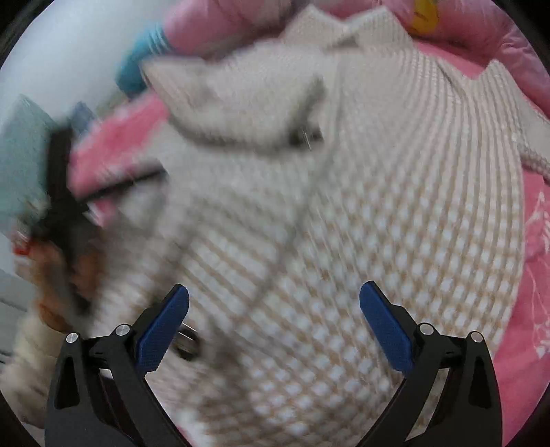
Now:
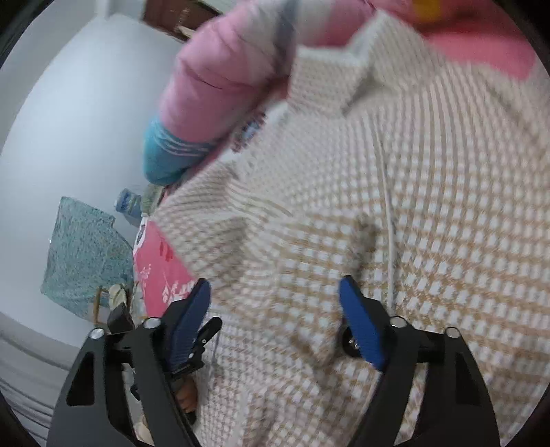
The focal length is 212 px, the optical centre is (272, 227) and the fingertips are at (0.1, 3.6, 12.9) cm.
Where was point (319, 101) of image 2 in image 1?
[306, 42]
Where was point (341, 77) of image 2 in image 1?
[331, 33]
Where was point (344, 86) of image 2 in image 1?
[330, 39]
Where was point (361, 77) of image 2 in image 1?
[346, 37]
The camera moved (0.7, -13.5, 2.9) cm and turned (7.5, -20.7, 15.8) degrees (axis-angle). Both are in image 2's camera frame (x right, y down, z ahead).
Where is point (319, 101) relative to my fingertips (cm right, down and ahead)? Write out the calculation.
Match in image 1: (306, 42)
Lens distortion: too large to triangulate
Estimated depth ≈ 24.7 cm
Right of the camera ≈ 6.4 cm
Down from the camera ≈ -17.2 cm
Offset = (right, down, depth) - fingertips = (6.4, -17.2, 24.7) - (0.1, 3.6, 12.9) = (6.3, -20.8, 11.8) cm
Between the fingers? no
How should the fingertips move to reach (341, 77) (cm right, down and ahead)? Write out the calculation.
Match in image 1: (331, 33)
Lens distortion: too large to triangulate
Estimated depth ≈ 21.2 cm
Right of the camera ≈ 8.8 cm
Down from the camera ≈ -19.3 cm
Offset = (right, down, depth) - fingertips = (8.8, -19.3, 21.2) - (0.1, 3.6, 12.9) = (8.7, -22.9, 8.3) cm
Between the fingers? no
